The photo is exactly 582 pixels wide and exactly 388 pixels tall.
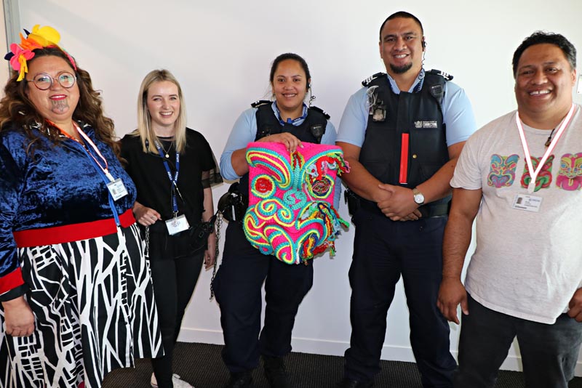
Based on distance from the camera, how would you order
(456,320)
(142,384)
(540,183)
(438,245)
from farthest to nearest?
1. (142,384)
2. (438,245)
3. (456,320)
4. (540,183)

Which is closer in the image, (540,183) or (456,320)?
(540,183)

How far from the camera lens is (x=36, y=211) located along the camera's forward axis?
1664 millimetres

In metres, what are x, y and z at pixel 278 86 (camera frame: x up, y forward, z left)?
(0.63, 2.32, 0.07)

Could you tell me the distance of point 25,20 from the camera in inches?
121

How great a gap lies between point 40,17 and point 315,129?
2399mm

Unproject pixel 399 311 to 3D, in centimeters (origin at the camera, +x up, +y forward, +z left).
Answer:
(-89, 305, -83)

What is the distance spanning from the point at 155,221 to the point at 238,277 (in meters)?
0.57

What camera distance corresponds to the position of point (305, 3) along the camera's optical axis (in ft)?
9.23

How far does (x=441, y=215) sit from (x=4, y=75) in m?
3.30

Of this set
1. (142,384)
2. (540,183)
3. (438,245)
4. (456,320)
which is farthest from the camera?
(142,384)

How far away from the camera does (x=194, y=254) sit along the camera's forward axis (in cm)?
235

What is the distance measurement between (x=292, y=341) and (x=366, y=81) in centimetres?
204

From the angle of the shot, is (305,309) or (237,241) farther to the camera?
(305,309)

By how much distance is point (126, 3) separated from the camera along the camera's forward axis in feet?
9.79

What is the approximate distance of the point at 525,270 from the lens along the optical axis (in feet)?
5.09

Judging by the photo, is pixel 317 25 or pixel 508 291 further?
pixel 317 25

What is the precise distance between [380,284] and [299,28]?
1839 millimetres

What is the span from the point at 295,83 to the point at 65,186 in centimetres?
130

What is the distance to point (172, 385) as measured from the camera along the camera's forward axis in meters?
2.45

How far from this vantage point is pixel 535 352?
1579 mm

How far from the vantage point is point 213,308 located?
10.6 feet

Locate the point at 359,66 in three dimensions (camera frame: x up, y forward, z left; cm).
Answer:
(91, 284, -48)
